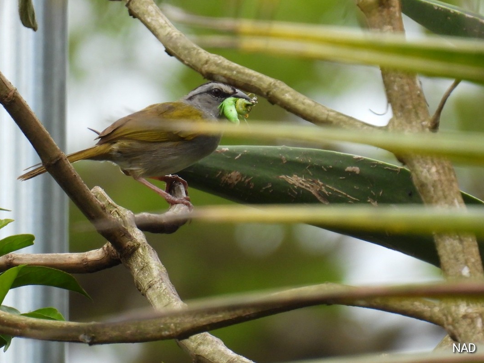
length (the perched bird):
5.9 inches
viewer distance to the perched bird:
21.2 inches
